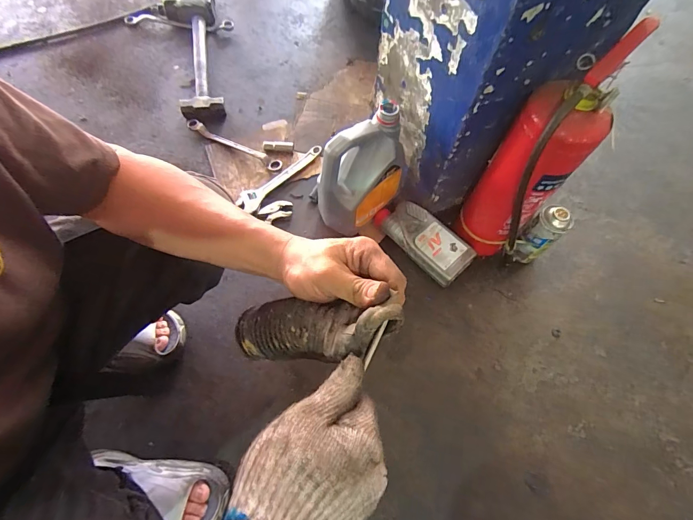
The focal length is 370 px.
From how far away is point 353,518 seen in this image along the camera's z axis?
0.235 meters

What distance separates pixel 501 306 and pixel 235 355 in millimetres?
603

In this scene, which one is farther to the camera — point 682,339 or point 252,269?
point 682,339

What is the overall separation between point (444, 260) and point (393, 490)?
468 mm

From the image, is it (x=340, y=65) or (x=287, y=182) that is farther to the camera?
(x=340, y=65)

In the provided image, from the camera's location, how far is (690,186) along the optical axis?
3.261 feet

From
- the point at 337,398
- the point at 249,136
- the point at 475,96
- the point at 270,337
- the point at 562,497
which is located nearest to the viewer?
the point at 337,398

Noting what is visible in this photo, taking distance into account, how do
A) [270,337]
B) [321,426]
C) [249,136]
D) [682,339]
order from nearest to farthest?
1. [321,426]
2. [270,337]
3. [682,339]
4. [249,136]

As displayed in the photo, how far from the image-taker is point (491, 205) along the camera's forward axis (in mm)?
752

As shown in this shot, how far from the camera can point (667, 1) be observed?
130.6cm

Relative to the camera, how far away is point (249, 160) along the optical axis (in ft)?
3.239

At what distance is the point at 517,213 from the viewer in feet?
2.349

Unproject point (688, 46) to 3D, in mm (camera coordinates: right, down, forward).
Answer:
(1116, -696, 1203)

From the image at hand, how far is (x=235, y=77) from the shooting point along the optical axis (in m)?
1.127

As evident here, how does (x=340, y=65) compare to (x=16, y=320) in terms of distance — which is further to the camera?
(x=340, y=65)

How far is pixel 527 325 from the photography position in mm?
825

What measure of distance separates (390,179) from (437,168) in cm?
10.3

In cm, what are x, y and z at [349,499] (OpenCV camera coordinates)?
(0.2, 14.8, 22.7)

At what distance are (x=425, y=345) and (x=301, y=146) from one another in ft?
2.026

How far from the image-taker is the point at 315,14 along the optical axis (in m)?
1.241

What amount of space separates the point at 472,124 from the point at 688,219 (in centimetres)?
75.0

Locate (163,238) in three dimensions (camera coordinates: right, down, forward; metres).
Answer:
(-0.192, -0.022, 0.387)

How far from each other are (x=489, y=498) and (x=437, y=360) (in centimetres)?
26.1
